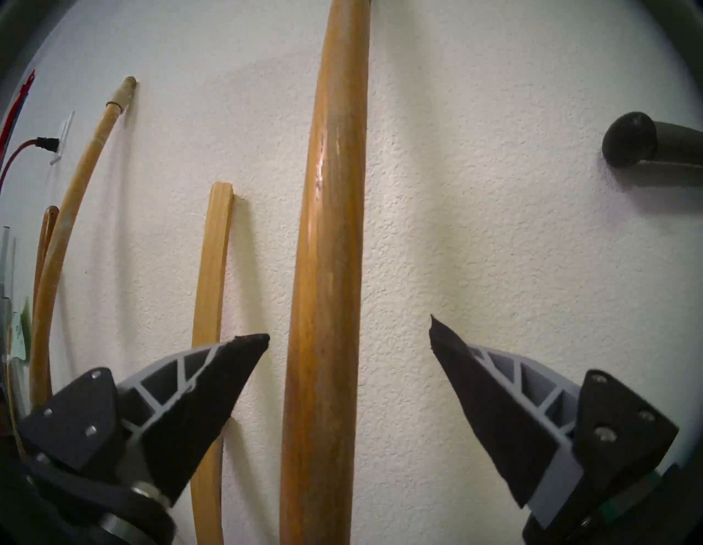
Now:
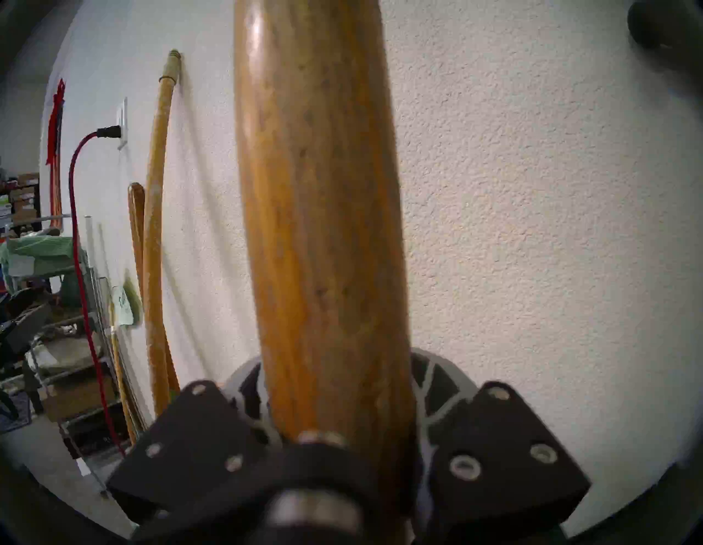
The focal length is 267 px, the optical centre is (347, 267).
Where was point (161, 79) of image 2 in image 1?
[108, 104]
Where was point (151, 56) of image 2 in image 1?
[109, 77]
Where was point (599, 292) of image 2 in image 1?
hidden
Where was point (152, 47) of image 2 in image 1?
[114, 67]
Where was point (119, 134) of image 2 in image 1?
[55, 148]
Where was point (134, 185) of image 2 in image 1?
[52, 208]
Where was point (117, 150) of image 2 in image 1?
[49, 165]
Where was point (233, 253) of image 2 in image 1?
[134, 316]
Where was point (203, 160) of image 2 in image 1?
[126, 203]
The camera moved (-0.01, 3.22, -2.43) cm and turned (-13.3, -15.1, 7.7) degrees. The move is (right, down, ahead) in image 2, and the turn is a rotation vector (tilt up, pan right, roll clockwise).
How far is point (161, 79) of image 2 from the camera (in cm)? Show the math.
Same point in image 1: (108, 104)
Lens distortion: too large to triangulate
Estimated depth ≈ 36.3 cm
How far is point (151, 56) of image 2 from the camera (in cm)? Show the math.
Same point in image 1: (109, 77)
Lens distortion: too large to triangulate
Estimated depth ≈ 43.3 cm
